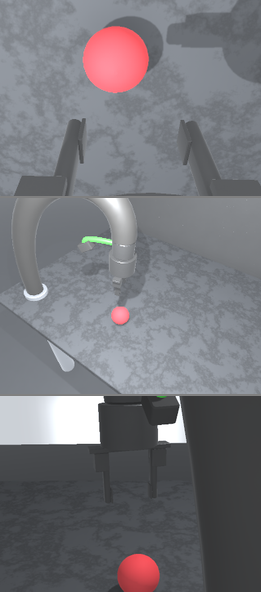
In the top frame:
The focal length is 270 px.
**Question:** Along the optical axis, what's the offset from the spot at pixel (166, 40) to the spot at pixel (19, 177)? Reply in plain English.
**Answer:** by 9.1 cm

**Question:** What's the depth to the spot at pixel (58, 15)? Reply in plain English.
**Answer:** The camera is 28.5 cm from the spot at pixel (58, 15).

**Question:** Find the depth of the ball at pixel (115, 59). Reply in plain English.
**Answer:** It's 24.4 cm away.

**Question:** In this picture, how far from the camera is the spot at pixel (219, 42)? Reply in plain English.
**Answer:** 30.9 cm, roughly.

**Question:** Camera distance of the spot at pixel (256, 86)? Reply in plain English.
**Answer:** Looks like 33.8 cm.

